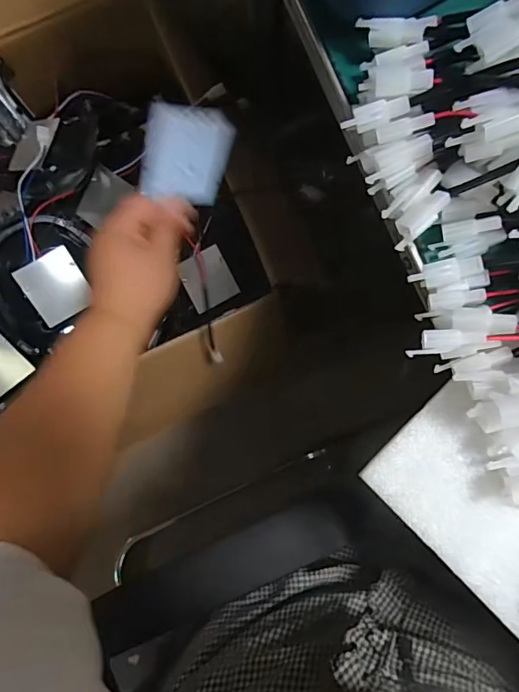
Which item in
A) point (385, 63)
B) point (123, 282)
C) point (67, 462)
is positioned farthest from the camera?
point (123, 282)

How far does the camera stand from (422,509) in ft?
0.830

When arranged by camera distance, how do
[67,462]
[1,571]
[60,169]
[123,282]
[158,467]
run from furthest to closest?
[158,467] → [60,169] → [123,282] → [67,462] → [1,571]

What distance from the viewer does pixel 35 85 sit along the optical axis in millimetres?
646

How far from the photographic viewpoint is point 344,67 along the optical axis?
297 mm

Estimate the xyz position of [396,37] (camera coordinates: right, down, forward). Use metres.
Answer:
(0.077, -0.174, 0.271)

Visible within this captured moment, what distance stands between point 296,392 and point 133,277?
2.314 ft

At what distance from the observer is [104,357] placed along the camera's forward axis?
0.360m

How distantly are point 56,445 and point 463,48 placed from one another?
1.109 ft

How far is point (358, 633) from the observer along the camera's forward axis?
0.318 meters

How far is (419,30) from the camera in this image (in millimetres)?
267

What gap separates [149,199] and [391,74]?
20.7 centimetres

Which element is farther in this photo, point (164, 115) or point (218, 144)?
point (218, 144)

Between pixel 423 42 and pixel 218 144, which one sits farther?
pixel 218 144

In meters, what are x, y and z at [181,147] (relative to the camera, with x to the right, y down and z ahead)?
(-0.061, -0.154, 0.372)

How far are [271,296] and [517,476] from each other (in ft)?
1.194

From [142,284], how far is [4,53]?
467 millimetres

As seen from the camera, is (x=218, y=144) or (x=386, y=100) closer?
(x=386, y=100)

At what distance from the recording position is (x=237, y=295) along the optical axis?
62.5 centimetres

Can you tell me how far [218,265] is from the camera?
2.024ft

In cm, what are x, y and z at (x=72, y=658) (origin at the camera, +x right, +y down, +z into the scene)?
(-8.4, 14.1, 21.6)

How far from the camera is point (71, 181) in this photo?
584 mm

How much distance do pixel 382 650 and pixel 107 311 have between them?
30.4 centimetres
